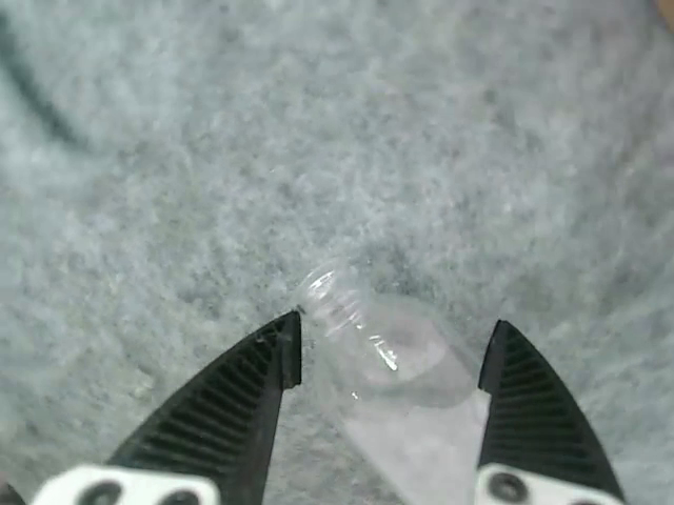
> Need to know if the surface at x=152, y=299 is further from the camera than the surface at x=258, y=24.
Yes
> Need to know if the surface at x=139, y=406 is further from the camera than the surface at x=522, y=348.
Yes
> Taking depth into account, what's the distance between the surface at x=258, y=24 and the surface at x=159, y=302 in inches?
3.5 in
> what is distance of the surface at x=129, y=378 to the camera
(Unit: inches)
6.4 in
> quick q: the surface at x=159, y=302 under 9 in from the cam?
Yes
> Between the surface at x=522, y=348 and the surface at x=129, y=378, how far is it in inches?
5.0 in
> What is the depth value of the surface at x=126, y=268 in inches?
5.8 in
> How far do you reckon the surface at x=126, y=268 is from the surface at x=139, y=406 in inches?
2.1 in
